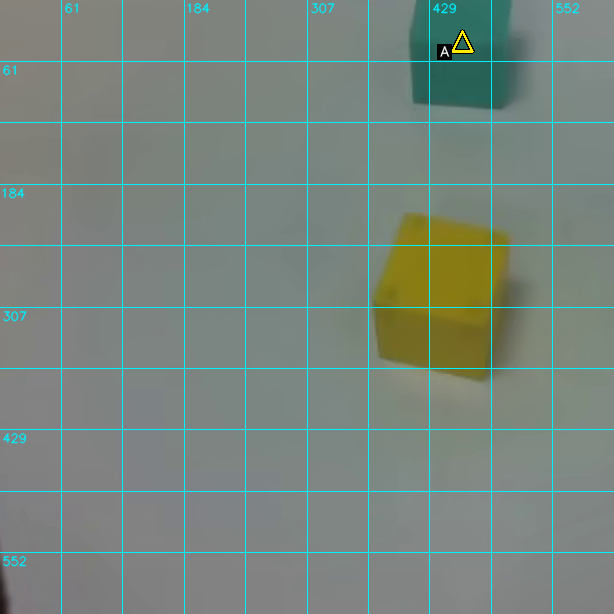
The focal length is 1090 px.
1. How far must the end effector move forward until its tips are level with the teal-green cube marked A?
around 14.1 in
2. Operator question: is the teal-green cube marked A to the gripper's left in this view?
no
